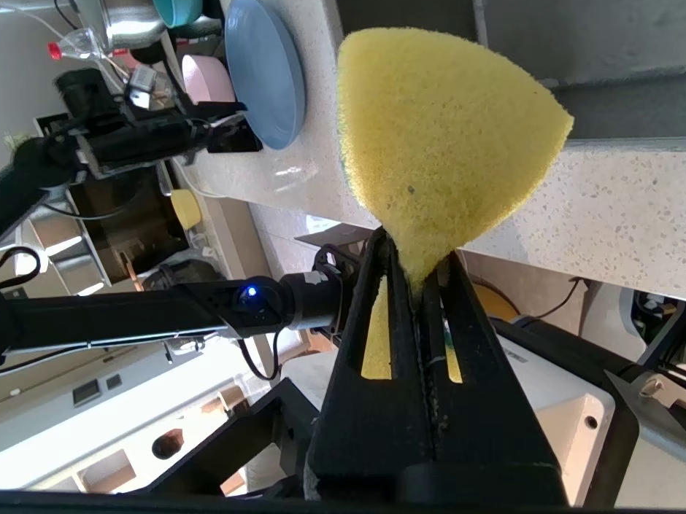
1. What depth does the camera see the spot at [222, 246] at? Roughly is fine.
Maybe 137 cm.
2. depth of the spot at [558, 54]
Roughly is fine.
52 cm from the camera.
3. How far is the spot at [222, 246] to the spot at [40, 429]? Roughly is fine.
Somewhere around 266 cm.
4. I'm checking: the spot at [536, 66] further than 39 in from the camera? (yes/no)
No.
